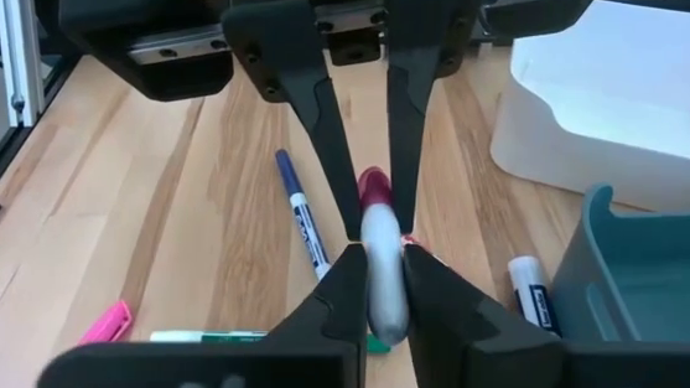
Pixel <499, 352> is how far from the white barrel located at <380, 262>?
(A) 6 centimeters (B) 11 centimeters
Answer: A
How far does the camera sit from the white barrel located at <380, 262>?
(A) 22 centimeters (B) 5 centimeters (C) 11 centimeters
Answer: C
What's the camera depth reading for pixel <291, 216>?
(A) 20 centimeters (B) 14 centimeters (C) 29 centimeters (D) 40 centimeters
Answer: C
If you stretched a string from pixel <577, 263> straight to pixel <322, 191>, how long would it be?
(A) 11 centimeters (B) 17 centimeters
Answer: B
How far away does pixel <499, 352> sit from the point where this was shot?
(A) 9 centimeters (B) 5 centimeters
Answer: B
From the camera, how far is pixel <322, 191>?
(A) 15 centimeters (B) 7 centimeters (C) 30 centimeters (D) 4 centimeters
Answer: C
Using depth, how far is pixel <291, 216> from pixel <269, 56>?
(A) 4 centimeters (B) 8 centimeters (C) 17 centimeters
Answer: C
